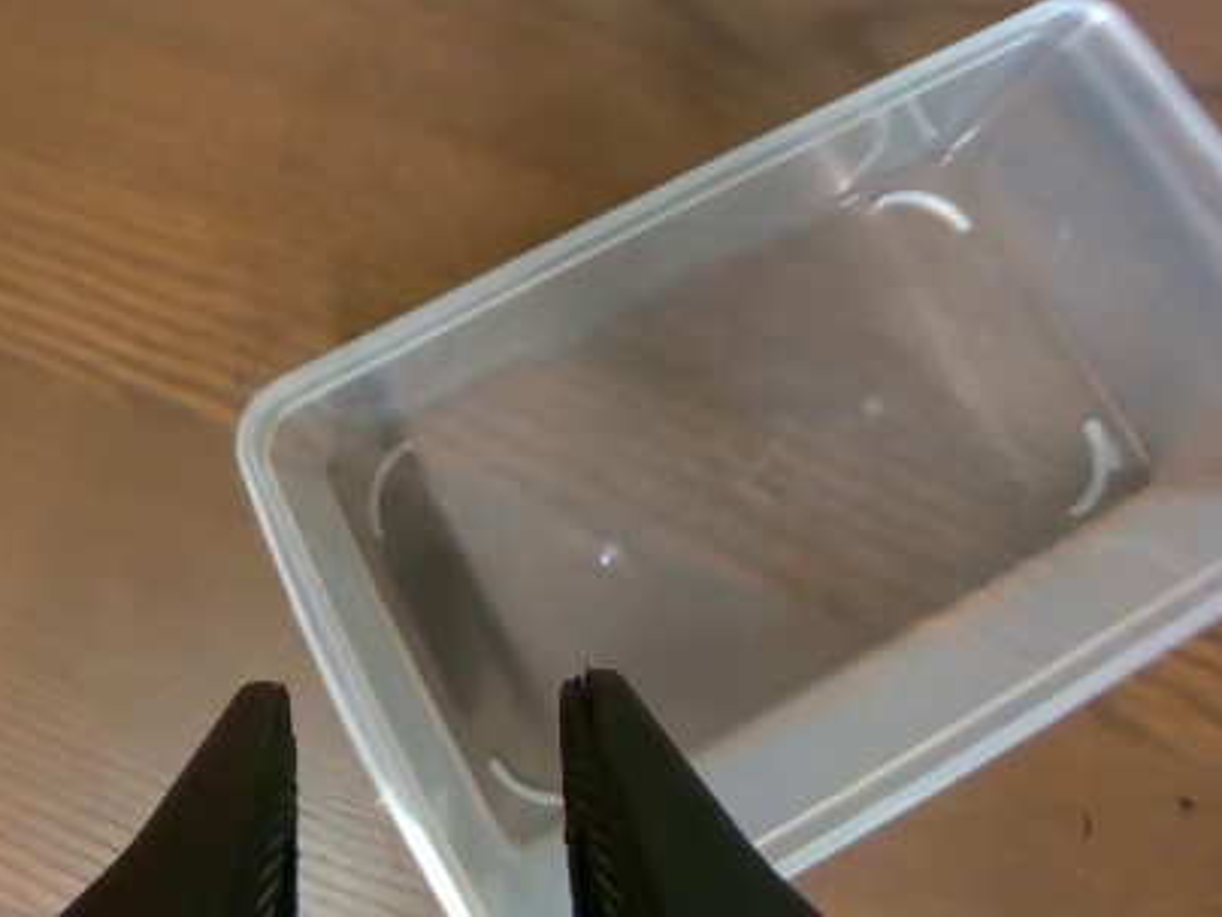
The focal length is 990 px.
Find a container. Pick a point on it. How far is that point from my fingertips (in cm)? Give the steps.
Where the fingertips would meet: pixel (469, 722), depth ≈ 9.5 cm
Container: pixel (890, 428), depth ≈ 38.8 cm
Forward = object depth - fingertip depth = 38.8 - 9.5 = 29.3 cm
Right of the fingertips ≈ 16.4 cm
Down from the fingertips ≈ -1.2 cm
Distance = √(forward² + right² + down²) = √(29.3² + 16.4² + (-1.2)²) = 33.6 cm
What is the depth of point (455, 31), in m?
0.420
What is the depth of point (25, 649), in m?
0.364
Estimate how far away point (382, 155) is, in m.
0.407
